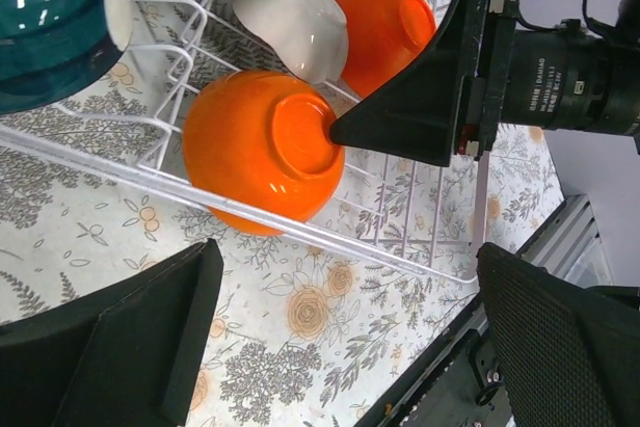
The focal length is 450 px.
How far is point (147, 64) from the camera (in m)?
0.302
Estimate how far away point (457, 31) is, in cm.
24.5
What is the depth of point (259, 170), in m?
0.263
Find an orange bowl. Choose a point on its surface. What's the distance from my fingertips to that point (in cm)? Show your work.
Where the fingertips would meet: at (345, 247), depth ~ 14.9 cm
Orange bowl: at (263, 157), depth ~ 26.4 cm
Ahead = object depth - fingertip depth = 26.4 - 14.9 = 11.5 cm
Right of the fingertips ~ -5.0 cm
Down from the fingertips ~ -3.8 cm
Straight-line distance = sqrt(ahead**2 + right**2 + down**2) = sqrt(11.5**2 + (-5.0)**2 + (-3.8)**2) = 13.1 cm
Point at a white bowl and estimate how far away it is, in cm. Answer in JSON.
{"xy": [287, 9], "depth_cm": 29.8}
